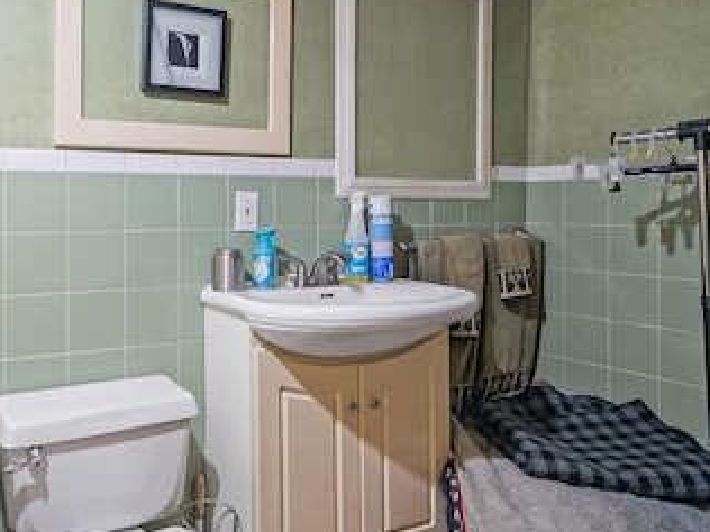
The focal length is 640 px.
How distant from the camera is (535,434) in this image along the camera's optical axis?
2242 mm

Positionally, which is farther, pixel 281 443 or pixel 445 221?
pixel 445 221

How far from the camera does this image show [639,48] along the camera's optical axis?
233cm

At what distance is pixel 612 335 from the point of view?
2.48 metres

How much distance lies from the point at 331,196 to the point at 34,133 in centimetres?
96

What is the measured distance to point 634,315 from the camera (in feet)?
7.93

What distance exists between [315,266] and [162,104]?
70cm

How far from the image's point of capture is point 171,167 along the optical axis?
5.84ft

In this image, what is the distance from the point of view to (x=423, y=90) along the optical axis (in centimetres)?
233

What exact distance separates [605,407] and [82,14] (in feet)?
6.92

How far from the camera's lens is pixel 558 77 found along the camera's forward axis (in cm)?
256

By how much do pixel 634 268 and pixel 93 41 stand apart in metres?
1.91

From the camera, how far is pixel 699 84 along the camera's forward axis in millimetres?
2211

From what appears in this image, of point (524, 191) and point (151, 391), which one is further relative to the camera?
point (524, 191)

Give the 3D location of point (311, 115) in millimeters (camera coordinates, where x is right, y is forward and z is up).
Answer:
(-151, 2062, 494)

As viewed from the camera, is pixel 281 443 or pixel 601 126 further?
pixel 601 126

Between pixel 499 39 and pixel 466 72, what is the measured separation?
0.73 feet

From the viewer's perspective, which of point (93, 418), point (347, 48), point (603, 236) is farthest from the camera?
point (603, 236)

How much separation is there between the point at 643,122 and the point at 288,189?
1.23 meters

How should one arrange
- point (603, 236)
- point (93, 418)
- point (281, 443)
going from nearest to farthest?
point (93, 418) < point (281, 443) < point (603, 236)

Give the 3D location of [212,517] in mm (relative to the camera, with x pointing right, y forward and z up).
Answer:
(-423, 1878, -716)

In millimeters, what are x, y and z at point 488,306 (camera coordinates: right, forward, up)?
(444, 2423, -129)

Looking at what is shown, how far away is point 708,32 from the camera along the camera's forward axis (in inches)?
85.5
